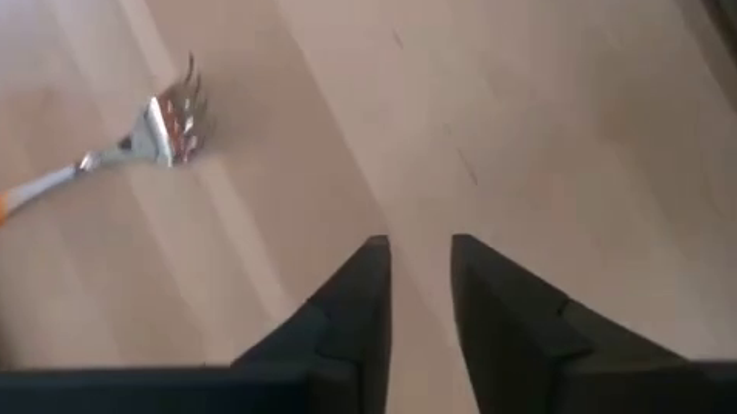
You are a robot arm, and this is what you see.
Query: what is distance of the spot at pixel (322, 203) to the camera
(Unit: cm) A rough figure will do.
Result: 16 centimeters
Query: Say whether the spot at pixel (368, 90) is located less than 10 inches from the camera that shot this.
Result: yes
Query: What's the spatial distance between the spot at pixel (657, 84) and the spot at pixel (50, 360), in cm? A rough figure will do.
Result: 27 centimeters
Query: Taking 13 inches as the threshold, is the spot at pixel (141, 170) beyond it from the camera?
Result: no
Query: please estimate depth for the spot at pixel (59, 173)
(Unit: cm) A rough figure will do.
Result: 21 centimeters
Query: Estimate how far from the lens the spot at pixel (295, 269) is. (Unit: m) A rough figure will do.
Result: 0.17 meters
